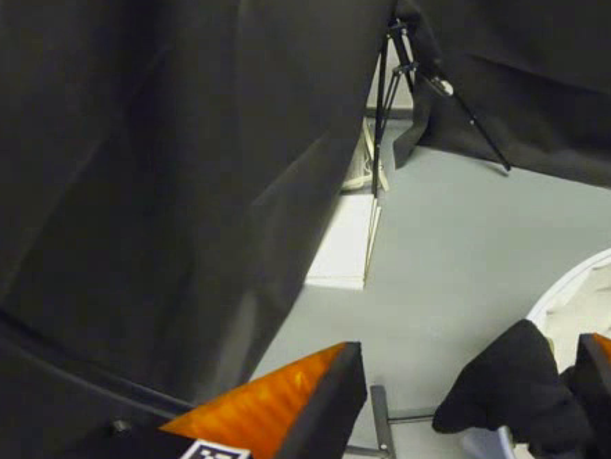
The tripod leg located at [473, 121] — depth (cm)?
89.5
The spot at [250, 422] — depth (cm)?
11.6
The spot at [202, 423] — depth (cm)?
11.4
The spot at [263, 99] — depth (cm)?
80.9
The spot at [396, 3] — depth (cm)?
79.0
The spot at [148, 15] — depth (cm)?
55.4
